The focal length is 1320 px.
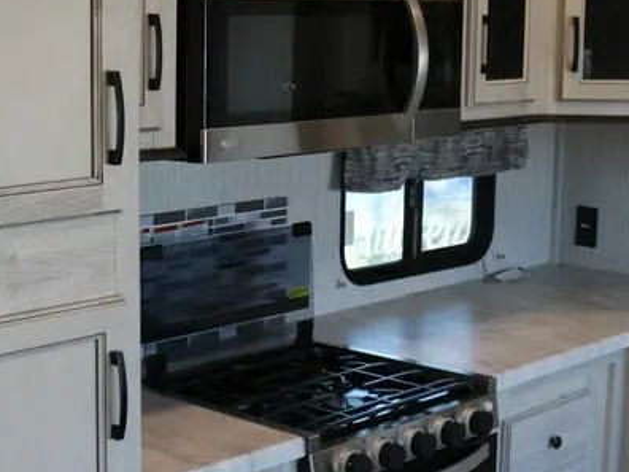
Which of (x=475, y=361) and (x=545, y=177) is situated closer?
(x=475, y=361)

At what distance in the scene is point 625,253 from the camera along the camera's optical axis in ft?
13.1

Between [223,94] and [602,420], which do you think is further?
[602,420]

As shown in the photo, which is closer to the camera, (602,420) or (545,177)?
(602,420)

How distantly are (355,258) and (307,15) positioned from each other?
97 centimetres

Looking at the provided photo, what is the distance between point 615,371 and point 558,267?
777mm

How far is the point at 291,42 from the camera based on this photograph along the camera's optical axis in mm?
2615

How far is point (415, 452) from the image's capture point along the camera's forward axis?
104 inches

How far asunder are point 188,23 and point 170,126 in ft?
0.64

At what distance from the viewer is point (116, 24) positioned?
2020 mm

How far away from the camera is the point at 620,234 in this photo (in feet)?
13.1

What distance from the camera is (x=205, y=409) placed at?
2.65 metres

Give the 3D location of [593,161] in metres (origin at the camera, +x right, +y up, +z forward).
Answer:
(0.83, 0.22, 4.01)

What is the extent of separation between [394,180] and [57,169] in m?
1.55

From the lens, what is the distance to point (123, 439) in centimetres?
212

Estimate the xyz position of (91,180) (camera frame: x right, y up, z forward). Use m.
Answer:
(-0.34, 0.09, 2.03)

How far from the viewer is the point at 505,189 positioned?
3904 mm

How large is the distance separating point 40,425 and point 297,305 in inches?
51.8

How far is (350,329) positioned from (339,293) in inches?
5.9

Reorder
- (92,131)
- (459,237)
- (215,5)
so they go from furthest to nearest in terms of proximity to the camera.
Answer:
(459,237), (215,5), (92,131)

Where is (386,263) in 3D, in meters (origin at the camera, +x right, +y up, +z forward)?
(0.19, -0.07, 3.56)

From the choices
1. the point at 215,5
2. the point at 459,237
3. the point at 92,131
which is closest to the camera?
the point at 92,131

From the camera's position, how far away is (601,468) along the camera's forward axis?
11.1 ft
